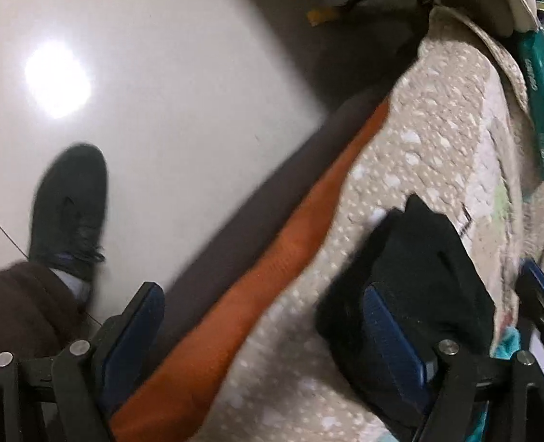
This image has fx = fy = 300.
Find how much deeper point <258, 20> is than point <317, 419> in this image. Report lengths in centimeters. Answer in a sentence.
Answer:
Relative to the camera, point <258, 20> is deeper than point <317, 419> by 31.5 centimeters.
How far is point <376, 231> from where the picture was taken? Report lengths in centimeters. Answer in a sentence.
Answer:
From where the picture was taken, point <376, 231> is about 19.0 centimeters away.
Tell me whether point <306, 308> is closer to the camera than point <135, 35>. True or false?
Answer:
true
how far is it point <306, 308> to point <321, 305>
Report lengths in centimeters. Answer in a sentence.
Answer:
The real-world distance between point <306, 308> and point <321, 305> is approximately 0.9 centimeters.
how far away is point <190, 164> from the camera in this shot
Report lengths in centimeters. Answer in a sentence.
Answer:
In camera coordinates, point <190, 164> has a depth of 42.6 centimeters.
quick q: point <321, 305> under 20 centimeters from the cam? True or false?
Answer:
true
